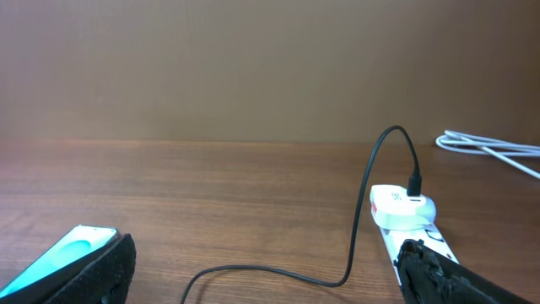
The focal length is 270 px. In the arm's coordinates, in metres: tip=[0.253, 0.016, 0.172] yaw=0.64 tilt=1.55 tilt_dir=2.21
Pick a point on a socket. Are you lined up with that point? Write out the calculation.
Socket: at (409, 212)
Where the gripper would land if it went straight down: below the image
Error right in the image ≈ 0.165 m
Error up in the image ≈ 0.189 m
Image right, in the arm's axes = (cos(yaw), sin(yaw)) = (cos(0.64), sin(0.64)) = (0.802, 0.597)
Image up, in the arm's axes = (-sin(yaw), cos(yaw)) = (-0.597, 0.802)
Move = error right · image right + error up · image up = 0.165 · (0.802, 0.597) + 0.189 · (-0.597, 0.802) = (0.019, 0.250) m
Target = tip + move = (0.253, 0.016) + (0.019, 0.250) = (0.272, 0.266) m
Distance to move = √(0.019² + 0.250²) = 0.251 m
Lined up (within 0.02 m)? 0.251 ≥ 0.02, so no
